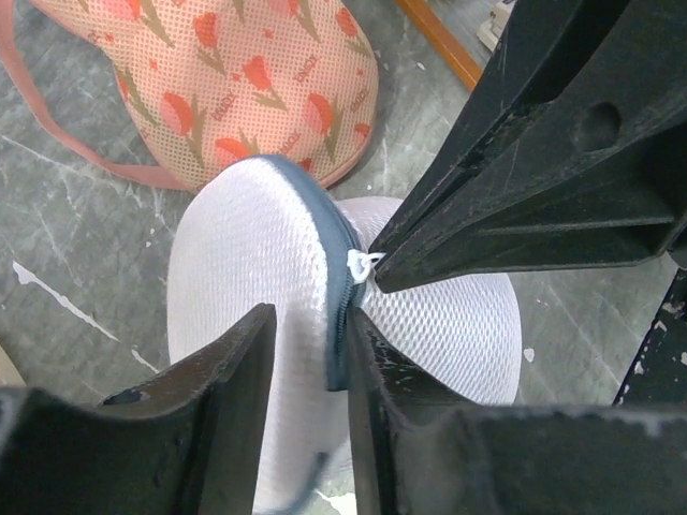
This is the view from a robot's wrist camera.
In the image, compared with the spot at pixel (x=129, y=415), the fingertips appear higher.
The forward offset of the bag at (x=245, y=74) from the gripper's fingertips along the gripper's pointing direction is 22.6 cm.
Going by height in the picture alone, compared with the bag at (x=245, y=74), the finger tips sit lower.
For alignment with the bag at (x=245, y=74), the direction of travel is left.
